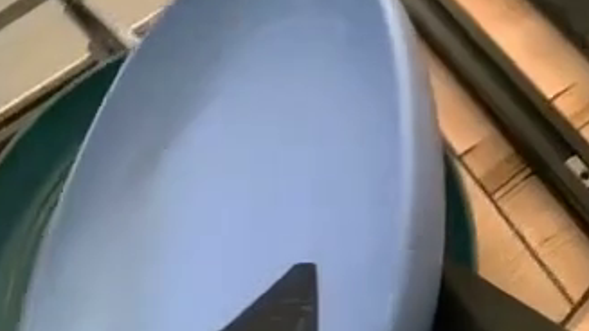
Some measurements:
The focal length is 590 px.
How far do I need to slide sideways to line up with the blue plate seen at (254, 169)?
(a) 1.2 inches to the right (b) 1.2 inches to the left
b

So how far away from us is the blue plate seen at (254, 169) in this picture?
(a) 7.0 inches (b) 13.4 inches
a

